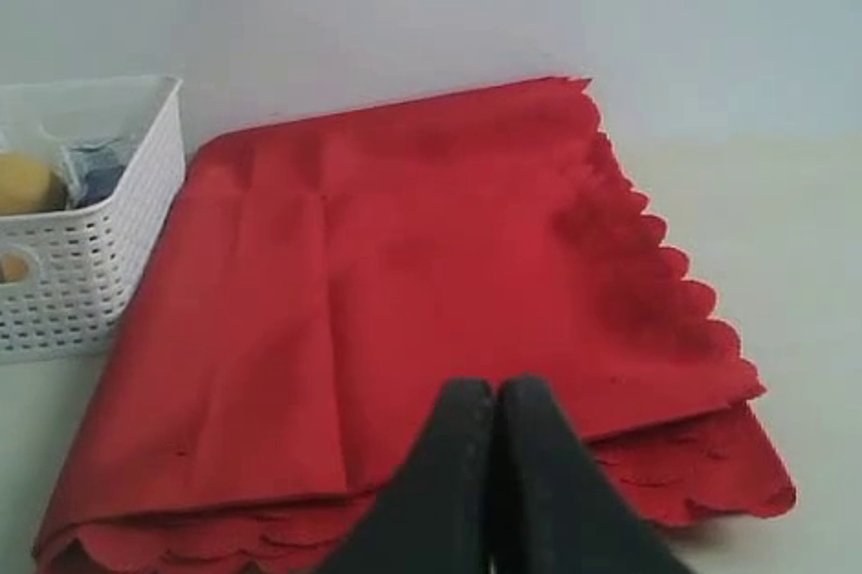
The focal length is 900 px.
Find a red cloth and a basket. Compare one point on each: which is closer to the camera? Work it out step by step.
Red cloth: at (404, 287), depth ≈ 52.0 cm
Basket: at (37, 287), depth ≈ 46.5 cm
Compare the depths: 46.5 < 52.0
Answer: basket
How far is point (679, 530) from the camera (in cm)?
36.5
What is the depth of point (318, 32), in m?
0.658
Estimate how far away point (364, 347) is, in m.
0.466
